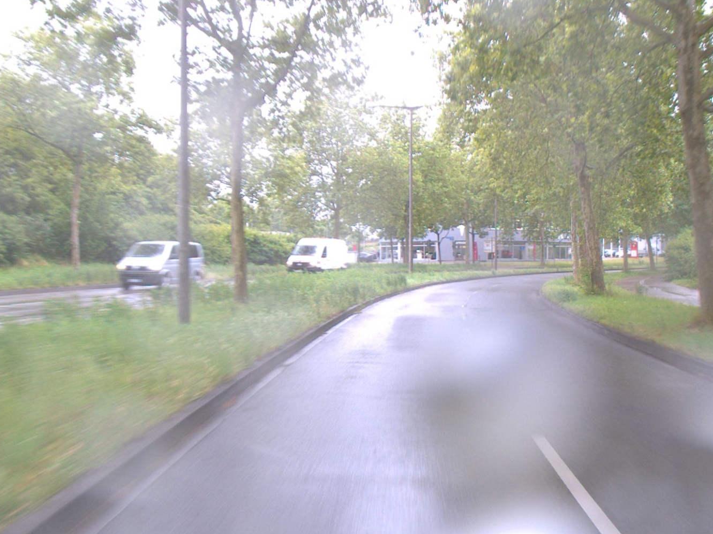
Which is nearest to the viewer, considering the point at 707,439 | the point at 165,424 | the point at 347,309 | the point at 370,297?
the point at 165,424

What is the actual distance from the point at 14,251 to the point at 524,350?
121ft

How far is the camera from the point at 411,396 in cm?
966

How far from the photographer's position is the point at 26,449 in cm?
559

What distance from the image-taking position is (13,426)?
21.6ft

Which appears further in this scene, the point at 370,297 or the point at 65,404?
the point at 370,297

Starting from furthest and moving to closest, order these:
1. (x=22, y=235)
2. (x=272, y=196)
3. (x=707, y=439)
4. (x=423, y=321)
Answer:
(x=272, y=196) → (x=22, y=235) → (x=423, y=321) → (x=707, y=439)

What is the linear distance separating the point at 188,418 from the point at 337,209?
62.9 meters

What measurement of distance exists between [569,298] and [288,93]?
10.9 m

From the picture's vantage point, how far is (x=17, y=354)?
34.3ft

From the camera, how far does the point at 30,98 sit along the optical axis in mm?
36293

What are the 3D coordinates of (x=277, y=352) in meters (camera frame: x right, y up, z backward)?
(-1.13, -1.17, -12.52)

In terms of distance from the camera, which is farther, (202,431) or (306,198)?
(306,198)

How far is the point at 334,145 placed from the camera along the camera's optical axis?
217 ft

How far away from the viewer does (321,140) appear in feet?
216

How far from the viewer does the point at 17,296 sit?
99.5 ft

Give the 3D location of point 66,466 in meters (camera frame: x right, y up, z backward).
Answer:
(-1.85, -1.22, -5.63)

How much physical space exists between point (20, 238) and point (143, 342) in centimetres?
3647

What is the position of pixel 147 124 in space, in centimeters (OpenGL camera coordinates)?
(-953, 623, -3984)

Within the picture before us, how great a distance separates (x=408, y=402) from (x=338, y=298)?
527 inches

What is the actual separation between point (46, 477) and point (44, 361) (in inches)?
186

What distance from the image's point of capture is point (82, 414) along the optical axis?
746 centimetres
